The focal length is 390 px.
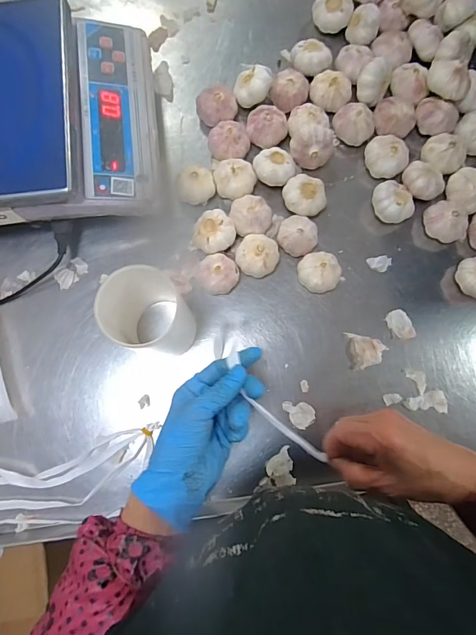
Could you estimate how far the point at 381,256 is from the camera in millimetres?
549

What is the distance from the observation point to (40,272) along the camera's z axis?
0.55 metres

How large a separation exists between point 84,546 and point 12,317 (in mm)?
334

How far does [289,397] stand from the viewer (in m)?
0.52

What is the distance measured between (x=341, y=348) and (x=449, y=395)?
15.8cm

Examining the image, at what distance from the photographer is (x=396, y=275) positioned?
1.787ft

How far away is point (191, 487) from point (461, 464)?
0.758 feet

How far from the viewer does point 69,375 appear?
52.4cm

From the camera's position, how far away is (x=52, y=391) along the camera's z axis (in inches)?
20.61

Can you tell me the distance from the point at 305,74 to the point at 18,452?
0.67 m

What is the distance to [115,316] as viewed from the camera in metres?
0.43

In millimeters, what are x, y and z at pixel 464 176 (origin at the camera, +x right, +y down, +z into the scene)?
(315, -197, 544)

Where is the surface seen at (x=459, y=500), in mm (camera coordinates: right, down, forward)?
(186, 154, 327)

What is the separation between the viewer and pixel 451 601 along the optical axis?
211 millimetres

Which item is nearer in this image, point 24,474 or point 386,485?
point 386,485

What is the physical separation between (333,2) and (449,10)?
6.85 inches

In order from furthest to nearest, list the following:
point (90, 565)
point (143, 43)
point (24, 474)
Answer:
point (143, 43) → point (24, 474) → point (90, 565)

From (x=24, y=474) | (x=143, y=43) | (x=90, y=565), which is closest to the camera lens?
(x=90, y=565)

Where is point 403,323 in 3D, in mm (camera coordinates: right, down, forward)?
(225, 8, 532)

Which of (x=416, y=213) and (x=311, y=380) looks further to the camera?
(x=416, y=213)

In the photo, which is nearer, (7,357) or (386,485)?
(386,485)

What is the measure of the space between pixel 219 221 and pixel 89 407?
0.984 feet

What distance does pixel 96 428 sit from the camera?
511mm
